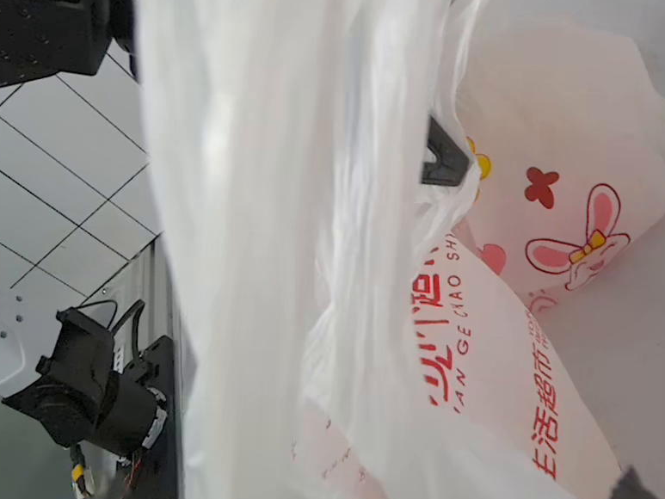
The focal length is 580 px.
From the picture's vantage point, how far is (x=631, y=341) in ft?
1.210

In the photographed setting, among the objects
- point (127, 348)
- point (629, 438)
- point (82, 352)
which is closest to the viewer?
point (629, 438)

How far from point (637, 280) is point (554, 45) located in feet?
0.524

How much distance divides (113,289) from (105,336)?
0.967 ft

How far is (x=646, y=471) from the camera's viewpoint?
327 millimetres

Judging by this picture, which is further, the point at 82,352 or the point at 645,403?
the point at 82,352

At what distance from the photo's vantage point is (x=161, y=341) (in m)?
0.676

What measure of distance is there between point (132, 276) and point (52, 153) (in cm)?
18.8

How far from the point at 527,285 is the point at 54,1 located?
31.4 cm

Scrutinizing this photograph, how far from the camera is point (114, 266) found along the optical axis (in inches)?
33.39

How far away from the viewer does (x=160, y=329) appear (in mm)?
705

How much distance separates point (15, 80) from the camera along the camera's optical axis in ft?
0.994

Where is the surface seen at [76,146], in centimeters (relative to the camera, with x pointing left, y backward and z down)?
(31.6, -72.7, -12.2)

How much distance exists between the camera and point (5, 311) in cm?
48.5

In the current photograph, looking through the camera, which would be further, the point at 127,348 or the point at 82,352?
the point at 127,348

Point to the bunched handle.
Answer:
(293, 37)

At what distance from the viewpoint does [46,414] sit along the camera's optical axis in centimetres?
52.3

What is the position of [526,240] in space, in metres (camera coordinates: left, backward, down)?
(-0.124, -0.362, -0.006)
